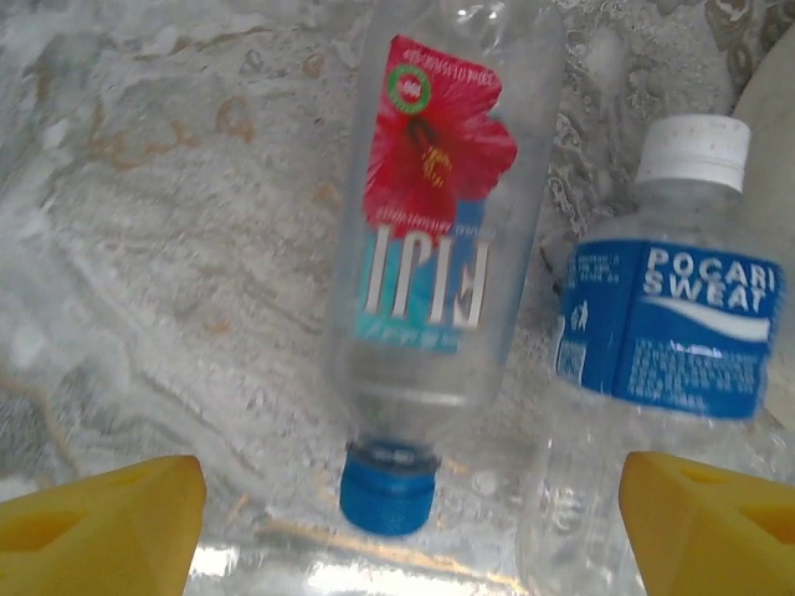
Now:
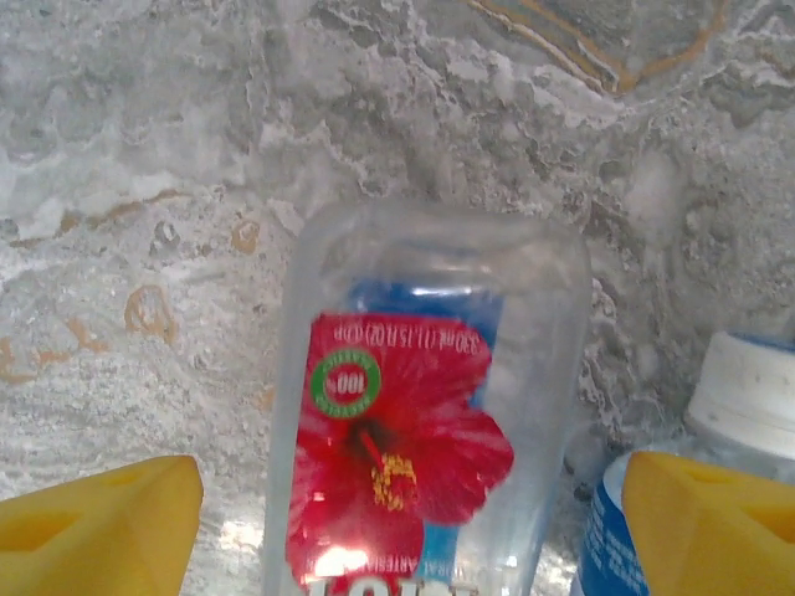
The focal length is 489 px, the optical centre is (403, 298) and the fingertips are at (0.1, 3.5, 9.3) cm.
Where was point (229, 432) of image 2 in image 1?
[287, 219]
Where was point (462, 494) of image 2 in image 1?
[482, 178]
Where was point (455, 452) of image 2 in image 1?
[477, 151]
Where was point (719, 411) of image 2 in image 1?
[652, 166]
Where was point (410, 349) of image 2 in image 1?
[449, 78]
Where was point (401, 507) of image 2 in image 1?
[441, 184]
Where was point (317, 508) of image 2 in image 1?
[385, 173]
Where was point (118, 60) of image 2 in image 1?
out of view
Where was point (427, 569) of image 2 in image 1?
[458, 230]
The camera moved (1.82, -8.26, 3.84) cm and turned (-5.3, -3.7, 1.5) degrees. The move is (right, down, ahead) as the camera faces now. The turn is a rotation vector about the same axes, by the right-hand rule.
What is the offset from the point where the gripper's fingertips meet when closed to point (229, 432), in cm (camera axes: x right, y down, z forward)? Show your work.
In image 1: (287, 219)
Lens distortion: small
Without the rotation = (287, 219) rotated by (5.3, 3.7, -1.5) degrees = (315, 176)
Parallax in y = 176 − 432 = -256 px
Pixels from centre = 176 − 298 = -122 px
Depth = (focal length × move down − pixels from centre × move ahead) / parallax = (489 × (-8.26) − (-122) × 3.84) / (-256) = (-4039.14 − (-468.48)) / (-256) = -3570.66 / (-256) = 13.9 cm
Right of the camera = (x − centre x) × depth / focal length = (229 − 403) × 13.9 / 489 = -4.9 cm
Down from the camera = (y − centre y) × depth / focal length = (432 − 298) × 13.9 / 489 = 3.8 cm
Offset = (right, down, depth) − fingertips = (-4.9, 3.8, 13.9) − (0.1, 3.5, 9.3) = (-5.0, 0.3, 4.6) cm
Between the fingers? no
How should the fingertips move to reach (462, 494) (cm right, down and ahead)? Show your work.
In image 1: (482, 178)
Lens distortion: small
Without the rotation = (482, 178) rotated by (5.3, 3.7, -1.5) degrees = (514, 124)
Parallax in y = 124 − 494 = -370 px
Pixels from centre = 124 − 298 = -174 px
Depth = (focal length × move down − pixels from centre × move ahead) / parallax = (489 × (-8.26) − (-174) × 3.84) / (-370) = (-4039.14 − (-668.16)) / (-370) = -3370.98 / (-370) = 9.1 cm
Right of the camera = (x − centre x) × depth / focal length = (462 − 403) × 9.1 / 489 = 1.1 cm
Down from the camera = (y − centre y) × depth / focal length = (494 − 298) × 9.1 / 489 = 3.6 cm
Offset = (right, down, depth) − fingertips = (1.1, 3.6, 9.1) − (0.1, 3.5, 9.3) = (1.0, 0.1, -0.2) cm
Between the fingers? yes
